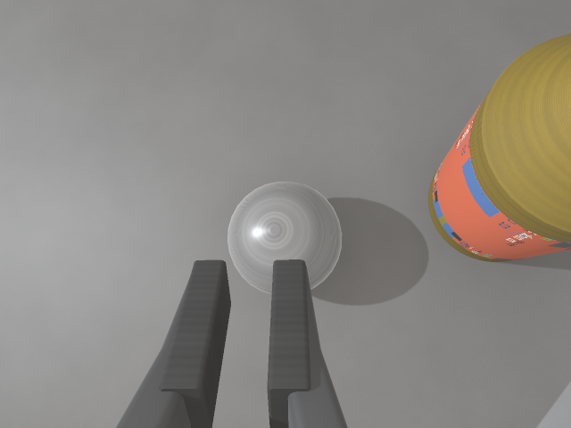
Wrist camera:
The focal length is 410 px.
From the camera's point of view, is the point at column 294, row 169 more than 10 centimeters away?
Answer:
Yes.
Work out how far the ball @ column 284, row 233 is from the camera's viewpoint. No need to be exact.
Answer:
Depth: 19 centimeters.
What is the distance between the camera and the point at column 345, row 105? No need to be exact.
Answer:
Roughly 25 centimeters from the viewpoint.
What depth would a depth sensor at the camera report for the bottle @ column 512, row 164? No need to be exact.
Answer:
Roughly 12 centimeters.
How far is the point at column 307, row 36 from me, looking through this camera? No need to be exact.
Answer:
It's roughly 27 centimeters from the lens.
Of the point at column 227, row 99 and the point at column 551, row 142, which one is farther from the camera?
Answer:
Looks like the point at column 227, row 99.
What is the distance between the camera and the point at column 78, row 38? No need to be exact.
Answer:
Maybe 30 centimeters.
